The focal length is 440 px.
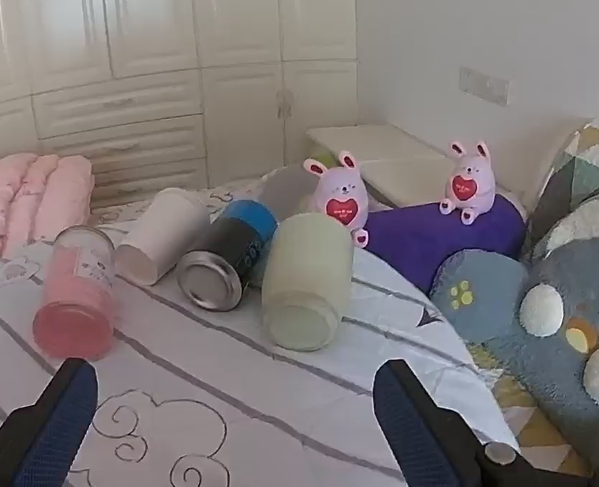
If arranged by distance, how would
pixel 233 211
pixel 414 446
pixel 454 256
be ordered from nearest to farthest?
1. pixel 414 446
2. pixel 233 211
3. pixel 454 256

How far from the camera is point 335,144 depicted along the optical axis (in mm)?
1649

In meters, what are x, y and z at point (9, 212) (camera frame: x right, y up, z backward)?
(-0.788, 0.088, -1.027)

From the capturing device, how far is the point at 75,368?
0.319 feet

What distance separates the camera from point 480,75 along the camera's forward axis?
129.6 cm

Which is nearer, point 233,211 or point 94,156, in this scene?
point 233,211

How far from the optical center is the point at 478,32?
124.9 centimetres

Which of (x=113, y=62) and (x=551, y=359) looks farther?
(x=113, y=62)

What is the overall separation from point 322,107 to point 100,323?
201.0 cm

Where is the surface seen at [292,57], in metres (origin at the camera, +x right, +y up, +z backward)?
(-0.012, 0.891, -1.998)

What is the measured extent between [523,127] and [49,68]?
1.879 m

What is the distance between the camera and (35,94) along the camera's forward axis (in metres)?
1.660

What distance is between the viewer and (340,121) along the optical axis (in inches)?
87.62

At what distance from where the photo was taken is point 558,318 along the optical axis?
64.5 cm

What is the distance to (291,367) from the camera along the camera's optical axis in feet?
1.085

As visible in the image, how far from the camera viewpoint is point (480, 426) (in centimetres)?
27.7

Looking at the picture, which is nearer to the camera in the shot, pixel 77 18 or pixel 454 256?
pixel 454 256

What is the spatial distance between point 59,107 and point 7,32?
45.1 cm

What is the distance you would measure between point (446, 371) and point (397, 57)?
67.18 inches

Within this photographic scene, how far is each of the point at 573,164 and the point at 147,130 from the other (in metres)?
1.736

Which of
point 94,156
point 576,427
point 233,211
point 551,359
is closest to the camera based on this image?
point 233,211

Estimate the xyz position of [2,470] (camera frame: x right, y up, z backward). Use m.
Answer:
(-0.052, -0.041, -0.059)

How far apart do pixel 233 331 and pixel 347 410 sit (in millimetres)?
124
